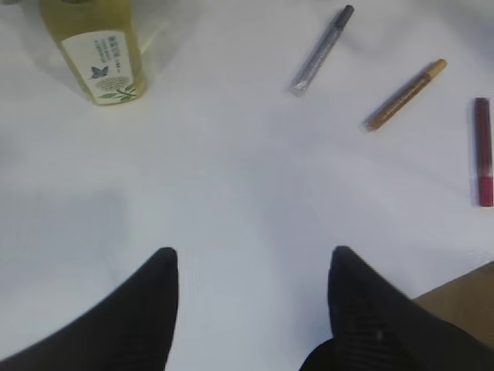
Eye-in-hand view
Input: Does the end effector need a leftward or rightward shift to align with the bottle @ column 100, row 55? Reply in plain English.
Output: Hmm, left.
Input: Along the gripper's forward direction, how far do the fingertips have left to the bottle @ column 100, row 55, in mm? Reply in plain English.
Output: Something like 206 mm.
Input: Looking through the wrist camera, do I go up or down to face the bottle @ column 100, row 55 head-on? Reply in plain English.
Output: Up from the camera's view.
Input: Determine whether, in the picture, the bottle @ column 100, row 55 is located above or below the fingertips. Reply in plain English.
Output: In the picture, the bottle @ column 100, row 55 is above the fingertips.
